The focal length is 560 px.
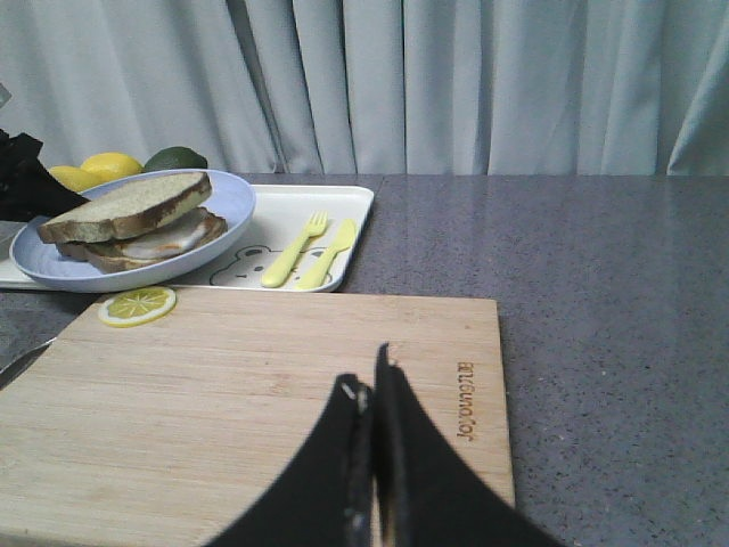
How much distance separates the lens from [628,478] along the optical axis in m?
0.306

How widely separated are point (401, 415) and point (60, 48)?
869mm

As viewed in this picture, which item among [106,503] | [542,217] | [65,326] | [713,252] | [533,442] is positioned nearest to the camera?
[106,503]

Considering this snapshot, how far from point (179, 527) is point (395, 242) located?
1.205 ft

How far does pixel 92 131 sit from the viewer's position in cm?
83.7

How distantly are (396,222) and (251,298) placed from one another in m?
0.225

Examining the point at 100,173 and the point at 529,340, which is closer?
the point at 529,340

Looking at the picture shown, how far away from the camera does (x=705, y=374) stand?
38.0 cm

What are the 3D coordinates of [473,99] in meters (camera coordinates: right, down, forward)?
(0.143, -0.204, 0.715)

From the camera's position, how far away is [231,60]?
2.384 feet

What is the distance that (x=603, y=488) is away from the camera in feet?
0.987

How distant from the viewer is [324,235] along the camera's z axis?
60.2cm

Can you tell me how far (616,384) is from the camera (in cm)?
37.4

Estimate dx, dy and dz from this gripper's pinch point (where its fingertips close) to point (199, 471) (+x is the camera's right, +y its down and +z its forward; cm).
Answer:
(-8.9, 8.1, 18.6)

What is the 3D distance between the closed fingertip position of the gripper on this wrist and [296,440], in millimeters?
218

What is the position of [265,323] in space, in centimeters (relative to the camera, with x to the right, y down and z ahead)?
(-7.2, 4.8, 42.7)

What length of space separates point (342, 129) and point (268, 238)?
23.8 centimetres

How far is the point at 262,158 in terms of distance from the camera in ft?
2.648

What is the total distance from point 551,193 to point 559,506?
0.469m

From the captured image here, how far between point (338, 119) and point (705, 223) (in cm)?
45.1

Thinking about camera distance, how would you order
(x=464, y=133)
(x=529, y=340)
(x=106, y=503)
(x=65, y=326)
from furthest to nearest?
(x=464, y=133) > (x=65, y=326) > (x=529, y=340) > (x=106, y=503)

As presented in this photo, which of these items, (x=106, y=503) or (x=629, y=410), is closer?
(x=106, y=503)

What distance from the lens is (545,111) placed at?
715mm

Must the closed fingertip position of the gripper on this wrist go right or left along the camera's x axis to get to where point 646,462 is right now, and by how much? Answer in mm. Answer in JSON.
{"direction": "right", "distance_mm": 156}

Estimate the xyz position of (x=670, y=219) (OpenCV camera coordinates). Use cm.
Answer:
(33.2, -4.4, 60.8)

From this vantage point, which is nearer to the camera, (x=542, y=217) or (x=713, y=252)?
(x=713, y=252)

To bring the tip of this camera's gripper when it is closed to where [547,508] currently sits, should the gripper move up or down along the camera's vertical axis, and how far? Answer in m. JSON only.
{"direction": "down", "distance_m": 0.096}
